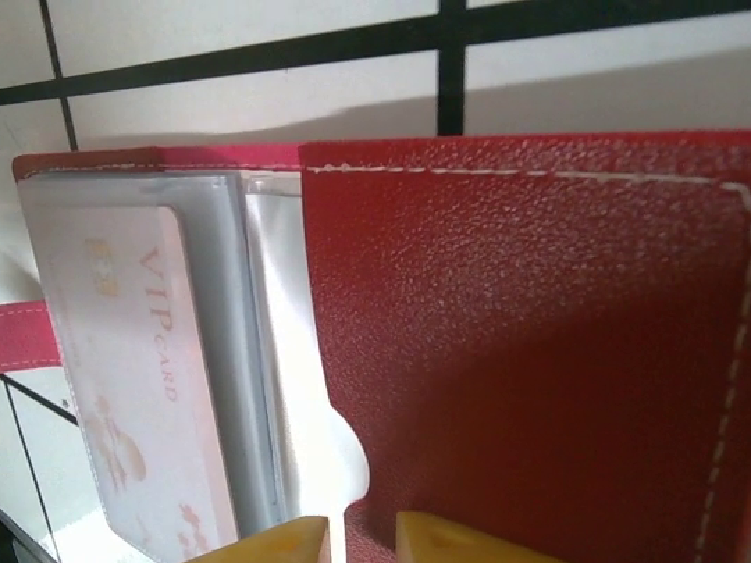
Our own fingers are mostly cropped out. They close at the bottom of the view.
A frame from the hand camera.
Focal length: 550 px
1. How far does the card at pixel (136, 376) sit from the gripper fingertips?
About 5.9cm.
